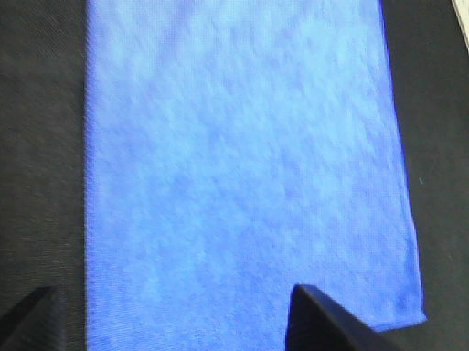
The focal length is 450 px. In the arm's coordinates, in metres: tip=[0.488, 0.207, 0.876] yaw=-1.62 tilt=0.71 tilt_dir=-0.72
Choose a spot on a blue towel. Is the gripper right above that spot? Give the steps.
Blue towel: at (246, 174)
Where the gripper would land: (41, 296)
Gap right in the picture: about 0.146 m
Gap up in the picture: about 0.088 m
Picture right, in the arm's axes = (cos(yaw), sin(yaw)) = (cos(-1.62), sin(-1.62)) = (-0.049, -0.999)
Picture up, in the arm's axes = (-sin(yaw), cos(yaw)) = (0.999, -0.049)
Move = gap right * picture right + gap up * picture up = 0.146 * (-0.049, -0.999) + 0.088 * (0.999, -0.049) = (0.081, -0.150) m
New position = tip + move = (0.488, 0.207) + (0.081, -0.150) = (0.569, 0.057) m
Distance to move = sqrt(0.081^2 + (-0.150)^2) = 0.170 m
Lined up (within 0.02 m)? 0.170 >= 0.02, so no
